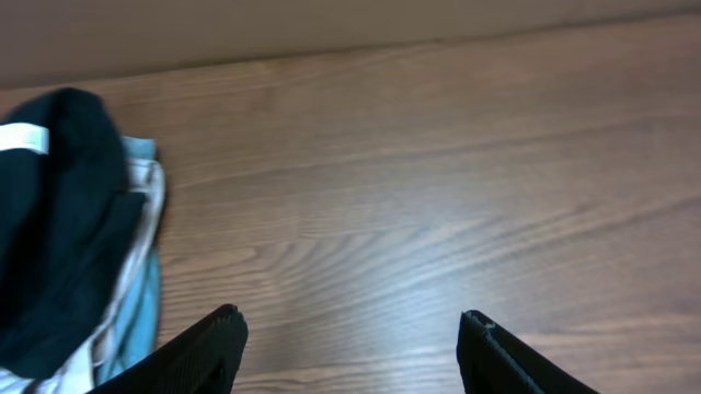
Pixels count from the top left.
which way sideways does the black garment at pixel (x=69, y=209) need to go in the picture to line up with the gripper?
1. left 2. right
2.
What direction should the gripper shift laterally to get closer to the small white tag at pixel (x=25, y=136)?
1. left 2. right
1.
From the small white tag at pixel (x=25, y=136), which vertical direction in the image leads to the black garment at pixel (x=69, y=209)? Choose up or down.
1. up 2. down
2.
